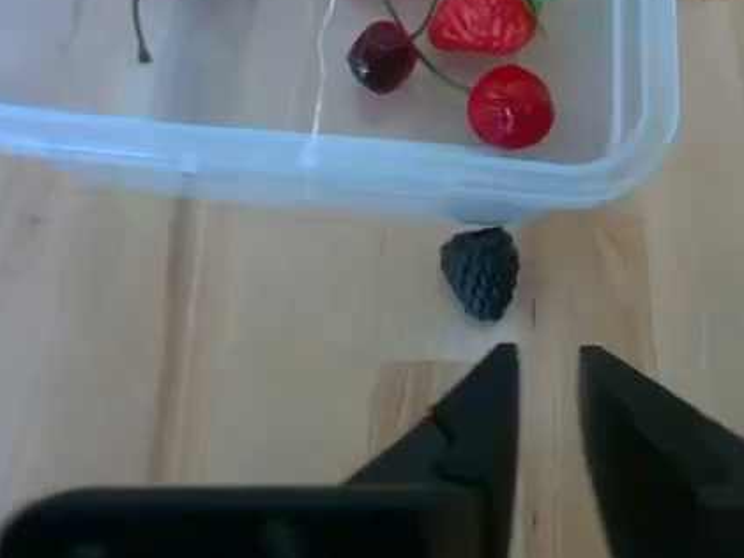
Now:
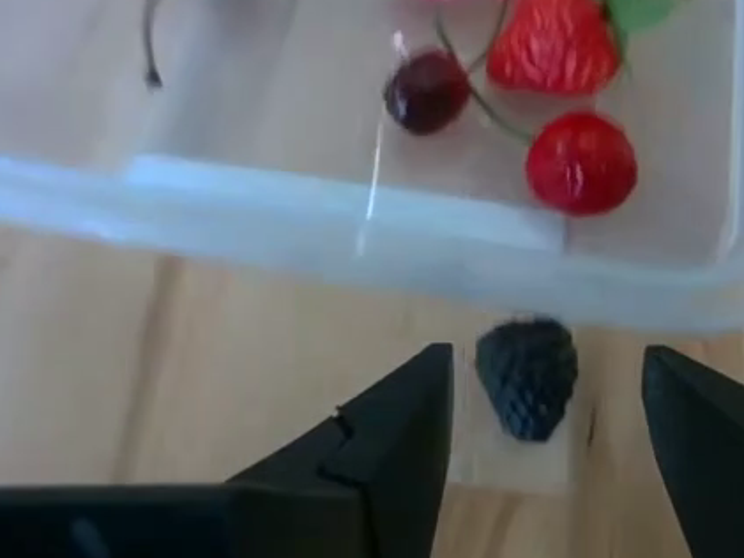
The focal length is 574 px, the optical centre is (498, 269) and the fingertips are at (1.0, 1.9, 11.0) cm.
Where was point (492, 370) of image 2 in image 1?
[455, 267]
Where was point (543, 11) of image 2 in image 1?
out of view
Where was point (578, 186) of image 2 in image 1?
[509, 124]
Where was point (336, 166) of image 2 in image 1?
[308, 122]
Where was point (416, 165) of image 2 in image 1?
[377, 117]
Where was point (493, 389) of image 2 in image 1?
[457, 282]
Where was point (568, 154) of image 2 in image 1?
[500, 100]
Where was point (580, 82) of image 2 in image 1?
[505, 42]
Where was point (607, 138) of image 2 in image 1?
[529, 86]
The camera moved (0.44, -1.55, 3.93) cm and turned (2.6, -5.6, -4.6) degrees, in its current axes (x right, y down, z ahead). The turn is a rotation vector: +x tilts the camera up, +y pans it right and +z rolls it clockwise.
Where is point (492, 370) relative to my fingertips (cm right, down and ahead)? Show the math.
Same point in image 1: (455, 267)
Lens distortion: small
Corrected for the turn = (455, 267) rotated by (-2.6, 5.6, 4.6) degrees = (510, 292)
Shift in y = 292 - 370 = -78 px
Pixels from centre = 292 - 269 = 23 px
Depth = (focal length × move down - pixels from centre × move ahead) / shift = (574 × (-1.55) - 23 × 3.93) / (-78) = (-889.7 - 90.39) / (-78) = -980.09 / (-78) = 12.6 cm
Right of the camera = (x - centre x) × depth / focal length = (492 - 498) × 12.6 / 574 = -0.1 cm
Down from the camera = (y - centre y) × depth / focal length = (370 - 269) × 12.6 / 574 = 2.2 cm
From the fingertips = (right, down, depth) - fingertips = (-0.1, 2.2, 12.6) - (1.0, 1.9, 11.0) = (-1.1, 0.3, 1.6) cm
Would closing now pinch that exact spot? maybe
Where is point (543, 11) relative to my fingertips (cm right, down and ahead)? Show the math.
Same point in image 1: out of view, so can't triangulate
Depth ≈ 14.7 cm
Right of the camera = (x - centre x) × depth / focal length = (543 - 498) × 14.7 / 574 = 1.2 cm
Down from the camera = (y - centre y) × depth / focal length = (11 - 269) × 14.7 / 574 = -6.6 cm
From the fingertips = (right, down, depth) - fingertips = (1.2, -6.6, 14.7) - (1.0, 1.9, 11.0) = (0.2, -8.5, 3.7) cm
Would closing now pinch that exact spot? no
